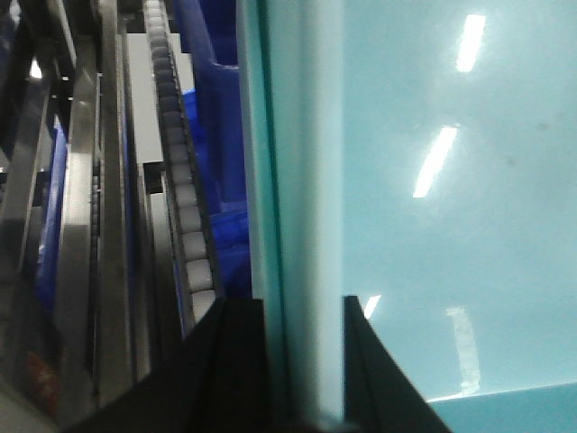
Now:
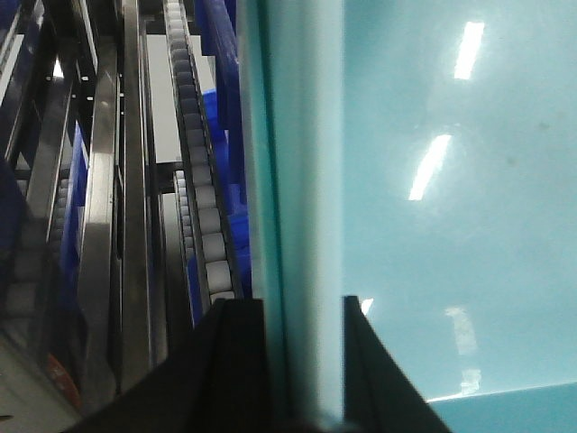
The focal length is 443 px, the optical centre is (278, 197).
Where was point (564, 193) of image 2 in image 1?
[562, 191]
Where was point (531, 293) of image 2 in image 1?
[529, 291]
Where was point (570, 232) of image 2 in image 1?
[567, 229]
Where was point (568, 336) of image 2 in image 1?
[566, 333]
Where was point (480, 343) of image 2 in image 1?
[478, 341]
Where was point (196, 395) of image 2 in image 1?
on the gripper
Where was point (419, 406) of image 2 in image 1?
on the gripper
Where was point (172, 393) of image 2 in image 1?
on the gripper
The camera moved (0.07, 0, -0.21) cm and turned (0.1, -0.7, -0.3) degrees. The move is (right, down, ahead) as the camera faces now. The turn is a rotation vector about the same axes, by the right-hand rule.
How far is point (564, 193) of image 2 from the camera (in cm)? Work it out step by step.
In image 1: (562, 191)
Lens distortion: small
With the camera's turn undone = (562, 191) rotated by (-0.1, 0.7, 0.3) degrees = (570, 193)
Parallax in x = 570 − 564 = 6 px, too small to triangulate
Depth ≈ 18.9 cm
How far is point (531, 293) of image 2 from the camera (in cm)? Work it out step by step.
In image 1: (529, 291)
Lens distortion: small
With the camera's turn undone = (529, 291) rotated by (-0.1, 0.7, 0.3) degrees = (536, 294)
Parallax in x = 536 − 531 = 5 px, too small to triangulate
Depth ≈ 19.3 cm
